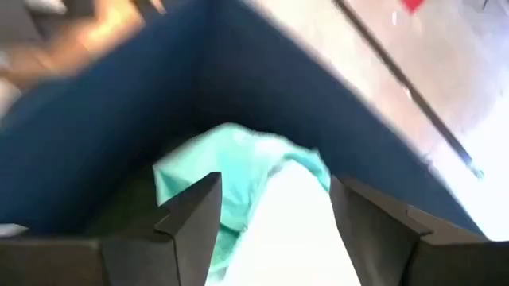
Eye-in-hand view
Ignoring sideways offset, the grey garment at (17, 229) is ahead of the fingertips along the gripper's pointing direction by 7.0cm.
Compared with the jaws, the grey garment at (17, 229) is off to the left.
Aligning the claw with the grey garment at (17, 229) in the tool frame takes 20.1cm left and 8.1cm down.
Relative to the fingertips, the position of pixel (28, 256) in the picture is lower.
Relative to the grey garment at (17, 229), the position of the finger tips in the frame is higher.
